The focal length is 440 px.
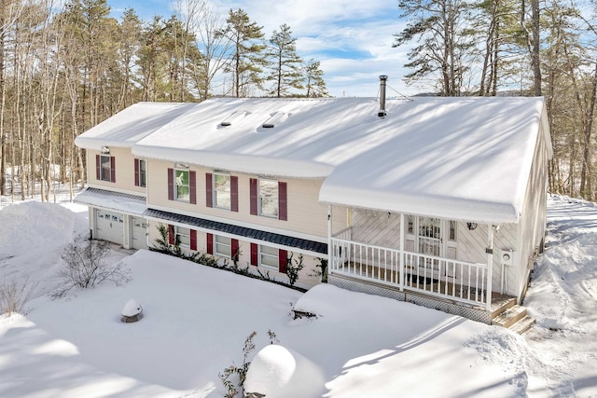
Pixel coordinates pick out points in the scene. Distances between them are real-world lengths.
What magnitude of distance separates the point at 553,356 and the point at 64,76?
118ft

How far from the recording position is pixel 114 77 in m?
40.1

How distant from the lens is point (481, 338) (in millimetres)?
8703

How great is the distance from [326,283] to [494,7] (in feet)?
72.0

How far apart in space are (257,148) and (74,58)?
25542 millimetres

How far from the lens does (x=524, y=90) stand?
29594mm

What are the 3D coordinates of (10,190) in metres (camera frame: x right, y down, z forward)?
(-23.98, -0.70, 36.91)

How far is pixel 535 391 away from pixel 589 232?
37.6ft

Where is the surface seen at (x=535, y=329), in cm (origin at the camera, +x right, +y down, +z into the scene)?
(535, 294, 998)

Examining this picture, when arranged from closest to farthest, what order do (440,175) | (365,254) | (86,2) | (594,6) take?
(440,175)
(365,254)
(594,6)
(86,2)

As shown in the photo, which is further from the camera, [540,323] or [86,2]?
[86,2]

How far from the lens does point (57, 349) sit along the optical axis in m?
10.1

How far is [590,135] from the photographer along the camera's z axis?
2777 centimetres

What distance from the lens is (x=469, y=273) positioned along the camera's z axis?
945 centimetres

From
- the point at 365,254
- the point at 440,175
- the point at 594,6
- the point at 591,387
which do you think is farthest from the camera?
the point at 594,6

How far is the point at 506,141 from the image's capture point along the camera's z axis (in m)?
10.8

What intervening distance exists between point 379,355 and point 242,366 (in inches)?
107

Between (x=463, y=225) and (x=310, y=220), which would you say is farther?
(x=310, y=220)

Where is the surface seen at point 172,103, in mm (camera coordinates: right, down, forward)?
(-6475, -4874, 22688)

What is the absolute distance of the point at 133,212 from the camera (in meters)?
17.9

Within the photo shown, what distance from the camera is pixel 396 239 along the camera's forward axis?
11945 mm

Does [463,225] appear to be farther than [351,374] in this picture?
Yes

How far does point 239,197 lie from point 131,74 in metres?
30.3
